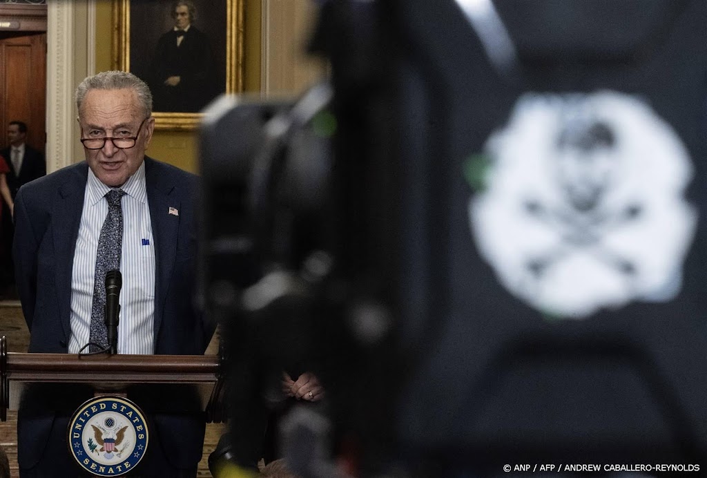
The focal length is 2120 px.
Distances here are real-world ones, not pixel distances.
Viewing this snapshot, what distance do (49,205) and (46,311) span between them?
249 millimetres

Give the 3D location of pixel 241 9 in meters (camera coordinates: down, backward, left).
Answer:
(-1.65, -15.25, 0.80)

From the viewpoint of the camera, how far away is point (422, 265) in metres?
0.93

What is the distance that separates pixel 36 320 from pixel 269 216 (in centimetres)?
328

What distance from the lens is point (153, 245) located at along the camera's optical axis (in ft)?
14.3

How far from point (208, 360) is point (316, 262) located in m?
3.17

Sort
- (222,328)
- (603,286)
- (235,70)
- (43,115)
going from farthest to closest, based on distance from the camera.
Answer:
(43,115) → (235,70) → (222,328) → (603,286)

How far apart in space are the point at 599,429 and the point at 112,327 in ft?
10.4

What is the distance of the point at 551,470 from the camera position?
0.98 metres

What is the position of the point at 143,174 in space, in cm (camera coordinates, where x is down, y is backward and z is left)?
(-14, -444, 44)

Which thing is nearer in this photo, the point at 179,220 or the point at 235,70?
the point at 179,220

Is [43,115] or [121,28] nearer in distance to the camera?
[121,28]

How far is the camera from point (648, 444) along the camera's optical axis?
960 mm

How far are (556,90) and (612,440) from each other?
16cm

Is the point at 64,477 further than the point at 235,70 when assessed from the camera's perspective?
No

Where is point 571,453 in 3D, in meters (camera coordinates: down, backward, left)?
(0.10, -0.96, -0.10)

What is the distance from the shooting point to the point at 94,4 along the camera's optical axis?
15148 millimetres

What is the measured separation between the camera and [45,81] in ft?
61.9

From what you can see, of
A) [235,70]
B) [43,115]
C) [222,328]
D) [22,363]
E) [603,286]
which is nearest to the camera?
[603,286]

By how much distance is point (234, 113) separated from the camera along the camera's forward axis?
1.12 m

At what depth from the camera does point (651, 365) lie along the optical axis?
0.96 metres

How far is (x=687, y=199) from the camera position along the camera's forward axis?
95 cm
